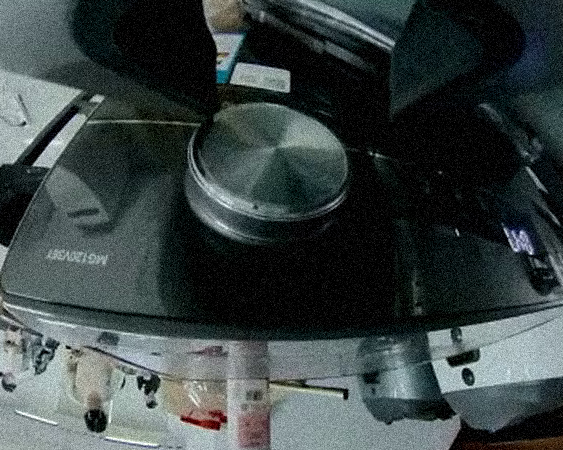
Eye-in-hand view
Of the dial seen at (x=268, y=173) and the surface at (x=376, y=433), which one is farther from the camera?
surface at (x=376, y=433)
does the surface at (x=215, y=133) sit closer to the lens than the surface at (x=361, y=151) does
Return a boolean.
true
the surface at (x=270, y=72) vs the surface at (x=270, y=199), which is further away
surface at (x=270, y=72)
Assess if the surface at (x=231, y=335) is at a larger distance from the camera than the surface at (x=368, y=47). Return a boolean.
false
